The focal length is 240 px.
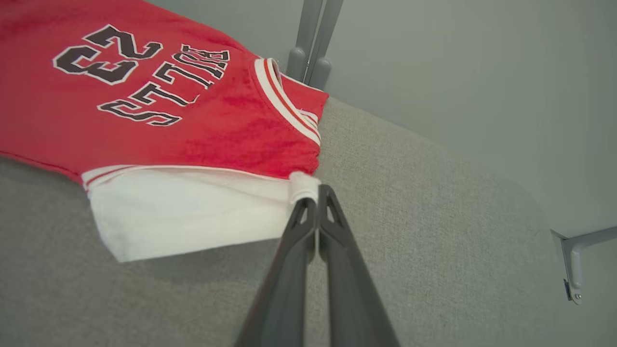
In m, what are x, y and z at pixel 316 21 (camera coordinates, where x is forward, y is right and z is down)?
(0.507, 0.017, -0.325)

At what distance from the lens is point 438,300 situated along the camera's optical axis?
0.220m

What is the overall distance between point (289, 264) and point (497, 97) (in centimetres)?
63.8

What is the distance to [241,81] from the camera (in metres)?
0.262

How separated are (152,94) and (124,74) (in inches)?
1.54

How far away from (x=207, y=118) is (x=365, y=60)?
1.432 ft

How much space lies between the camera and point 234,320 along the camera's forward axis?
17.2 centimetres

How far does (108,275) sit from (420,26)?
1.914ft

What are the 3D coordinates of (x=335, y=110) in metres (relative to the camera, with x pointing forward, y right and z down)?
(0.319, 0.036, -0.083)

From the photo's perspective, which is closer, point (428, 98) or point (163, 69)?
point (163, 69)

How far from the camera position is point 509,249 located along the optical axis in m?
0.277

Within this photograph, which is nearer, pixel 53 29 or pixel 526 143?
pixel 53 29

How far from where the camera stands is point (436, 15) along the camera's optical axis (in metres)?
0.430

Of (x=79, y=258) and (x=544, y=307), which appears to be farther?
(x=544, y=307)

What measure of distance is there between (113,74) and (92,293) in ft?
0.665

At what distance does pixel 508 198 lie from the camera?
32.5cm

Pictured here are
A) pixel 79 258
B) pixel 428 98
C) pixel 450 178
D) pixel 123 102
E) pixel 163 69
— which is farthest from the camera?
pixel 428 98

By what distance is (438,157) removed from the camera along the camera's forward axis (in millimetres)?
324

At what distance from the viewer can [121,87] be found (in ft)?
0.740

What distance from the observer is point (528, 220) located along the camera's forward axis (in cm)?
31.8

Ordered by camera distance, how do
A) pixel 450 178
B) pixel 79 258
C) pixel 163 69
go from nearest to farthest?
pixel 79 258 < pixel 163 69 < pixel 450 178

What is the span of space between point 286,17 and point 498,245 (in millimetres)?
561

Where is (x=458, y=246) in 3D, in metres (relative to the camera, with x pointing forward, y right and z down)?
(0.256, 0.164, 0.081)
